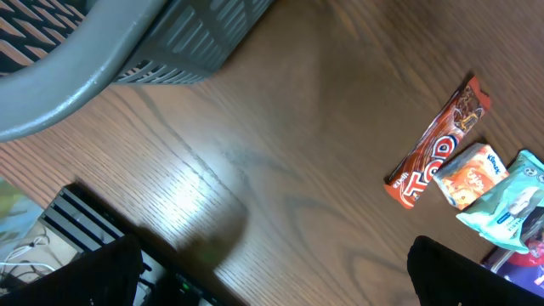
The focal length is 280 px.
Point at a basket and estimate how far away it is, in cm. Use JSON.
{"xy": [127, 42], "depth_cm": 11.4}
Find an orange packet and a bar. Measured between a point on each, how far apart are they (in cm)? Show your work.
Orange packet: pixel (476, 173), depth ≈ 33.4 cm
Bar: pixel (438, 145), depth ≈ 34.2 cm
Gap in the image plane ≈ 5.5 cm
Depth gap = 34.2 - 33.4 = 0.8 cm
Straight-line distance = sqrt(gap in the image plane^2 + depth gap^2) = sqrt(5.5^2 + 0.8^2) = 5.6 cm
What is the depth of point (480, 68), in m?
0.35
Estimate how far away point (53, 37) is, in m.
0.23
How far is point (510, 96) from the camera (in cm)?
35.6
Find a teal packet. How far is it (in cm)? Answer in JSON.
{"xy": [510, 200], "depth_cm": 33.4}
